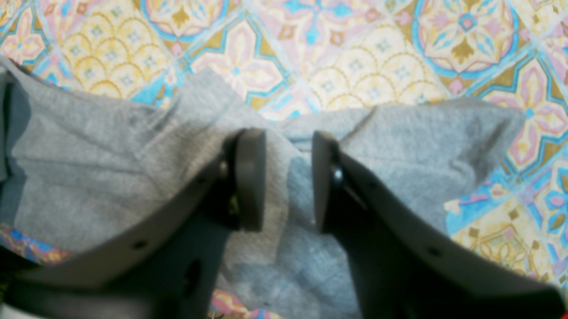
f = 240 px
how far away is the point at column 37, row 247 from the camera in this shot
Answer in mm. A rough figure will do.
237
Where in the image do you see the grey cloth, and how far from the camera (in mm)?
column 88, row 168, 211 mm
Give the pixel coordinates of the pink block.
can't see any pink block
